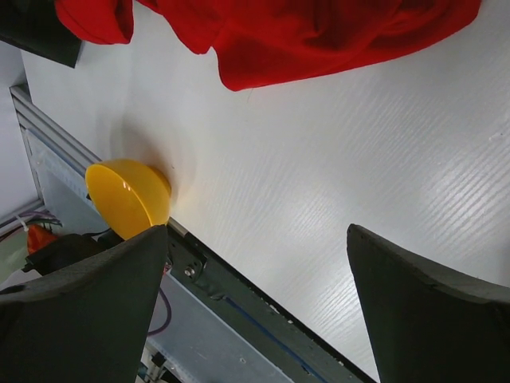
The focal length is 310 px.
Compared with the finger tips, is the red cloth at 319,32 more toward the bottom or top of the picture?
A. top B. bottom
A.
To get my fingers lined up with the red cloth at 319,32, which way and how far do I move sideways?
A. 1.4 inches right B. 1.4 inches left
A.
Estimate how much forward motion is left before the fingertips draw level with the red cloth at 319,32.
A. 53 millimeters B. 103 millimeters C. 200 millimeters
B.
